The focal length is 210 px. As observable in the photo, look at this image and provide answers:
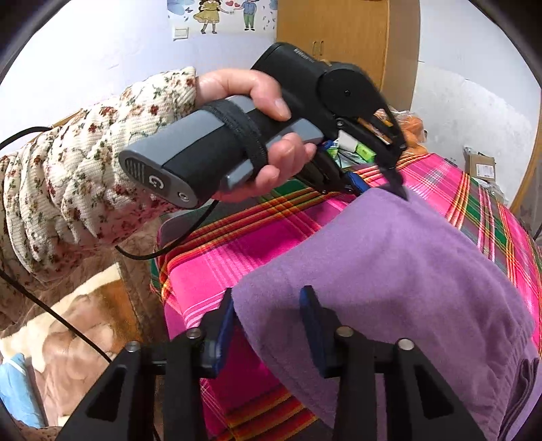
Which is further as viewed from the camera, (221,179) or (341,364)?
(221,179)

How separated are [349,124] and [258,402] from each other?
19.3 cm

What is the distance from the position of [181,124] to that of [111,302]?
19.23 inches

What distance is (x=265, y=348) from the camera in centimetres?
9.8

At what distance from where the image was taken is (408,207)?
0.544 feet

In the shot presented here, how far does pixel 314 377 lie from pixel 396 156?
0.173 meters

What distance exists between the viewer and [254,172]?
9.2 centimetres

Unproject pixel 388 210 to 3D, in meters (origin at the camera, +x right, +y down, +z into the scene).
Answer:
(0.110, -0.024, 0.167)

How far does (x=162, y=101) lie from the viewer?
8.2 cm

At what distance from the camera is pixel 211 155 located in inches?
2.97

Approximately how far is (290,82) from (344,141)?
658 millimetres

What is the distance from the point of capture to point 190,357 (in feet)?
0.200

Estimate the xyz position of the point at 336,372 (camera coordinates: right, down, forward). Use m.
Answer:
(0.024, 0.048, 0.060)

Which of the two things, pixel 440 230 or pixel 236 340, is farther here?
pixel 440 230

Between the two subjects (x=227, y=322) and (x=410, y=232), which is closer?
(x=227, y=322)

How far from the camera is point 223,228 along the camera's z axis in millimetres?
184

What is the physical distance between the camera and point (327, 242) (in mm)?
149

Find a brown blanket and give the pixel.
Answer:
(84, 314)

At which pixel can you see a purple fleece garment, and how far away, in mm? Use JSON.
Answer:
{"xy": [407, 272], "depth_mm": 131}
